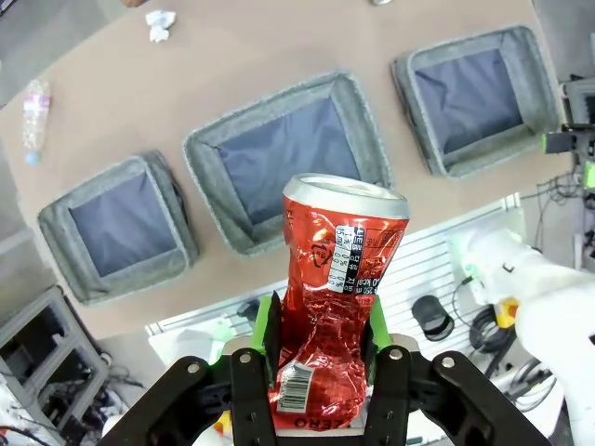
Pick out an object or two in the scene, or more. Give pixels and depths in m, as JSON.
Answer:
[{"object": "crushed red can", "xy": [340, 252], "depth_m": 0.108}]

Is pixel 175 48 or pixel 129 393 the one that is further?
pixel 129 393

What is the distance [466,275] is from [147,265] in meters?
0.747

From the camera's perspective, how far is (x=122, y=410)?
1797 mm

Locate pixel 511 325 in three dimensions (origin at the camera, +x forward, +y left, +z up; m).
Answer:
(0.828, -0.621, -0.286)

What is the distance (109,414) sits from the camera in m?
1.767

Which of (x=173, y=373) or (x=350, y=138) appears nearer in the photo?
(x=173, y=373)

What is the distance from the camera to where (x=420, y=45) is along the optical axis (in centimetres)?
51.4

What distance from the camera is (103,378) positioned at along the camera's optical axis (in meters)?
1.583

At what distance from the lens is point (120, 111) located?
1.759ft

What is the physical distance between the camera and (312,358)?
0.128 metres

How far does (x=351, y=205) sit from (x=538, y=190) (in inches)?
73.93

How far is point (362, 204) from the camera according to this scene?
104 mm

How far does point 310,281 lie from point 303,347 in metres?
0.031

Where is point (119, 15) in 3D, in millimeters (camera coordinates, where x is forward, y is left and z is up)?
(1212, 867, 1020)

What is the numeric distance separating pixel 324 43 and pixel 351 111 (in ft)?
0.424

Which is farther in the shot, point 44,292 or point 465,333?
point 44,292

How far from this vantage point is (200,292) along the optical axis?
0.646 m
